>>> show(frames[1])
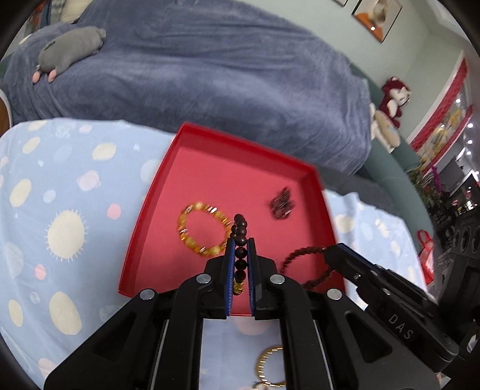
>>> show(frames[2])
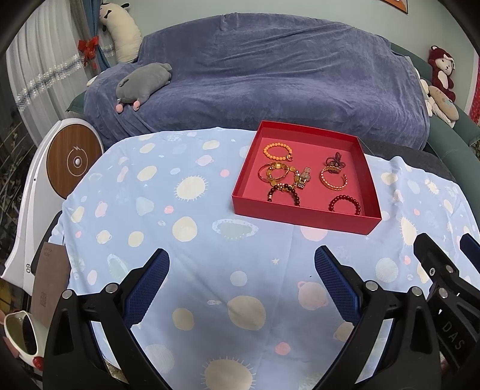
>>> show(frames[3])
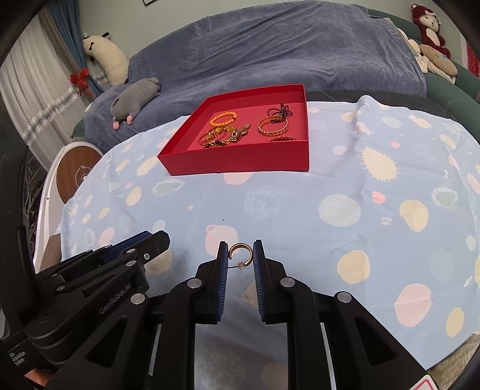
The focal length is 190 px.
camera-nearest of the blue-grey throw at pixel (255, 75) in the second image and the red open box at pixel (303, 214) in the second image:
The red open box
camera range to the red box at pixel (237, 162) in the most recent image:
26.1 centimeters
